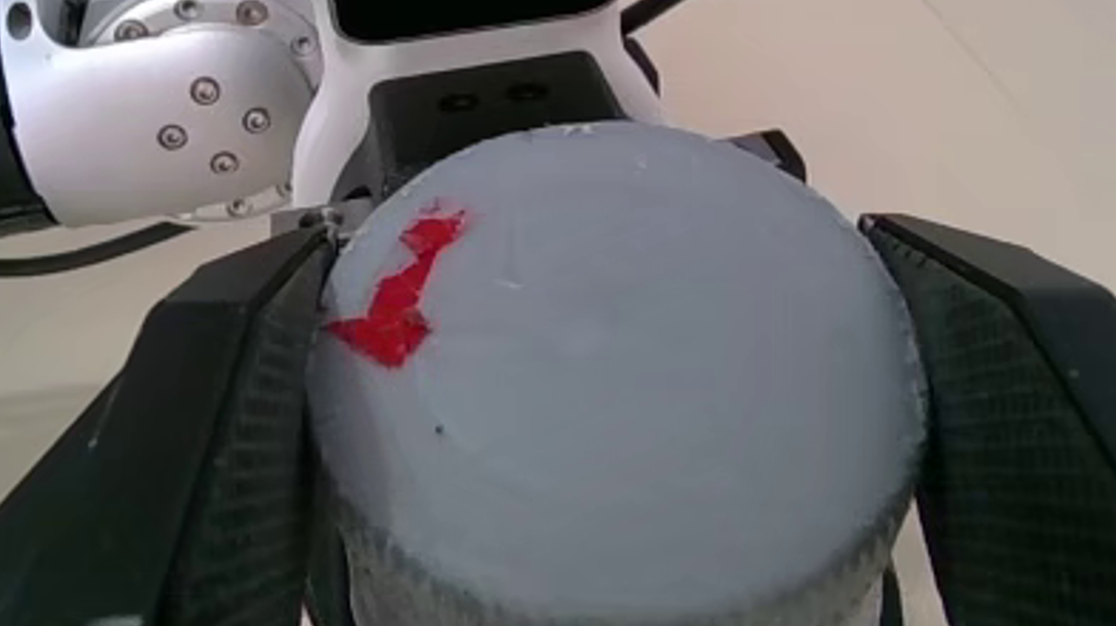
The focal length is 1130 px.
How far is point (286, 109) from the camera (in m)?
0.221
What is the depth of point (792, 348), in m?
0.083
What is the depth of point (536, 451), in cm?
7.8
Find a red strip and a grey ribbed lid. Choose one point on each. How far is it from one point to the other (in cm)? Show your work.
Red strip: pixel (391, 331), depth ≈ 8.7 cm
Grey ribbed lid: pixel (630, 473), depth ≈ 7.7 cm
Difference across the image ≈ 1.9 cm
Depth difference = 8.7 − 7.7 = 1.0 cm
Total distance = √(difference across the image² + depth difference²) = √(1.9² + 1.0²) = 2.1 cm
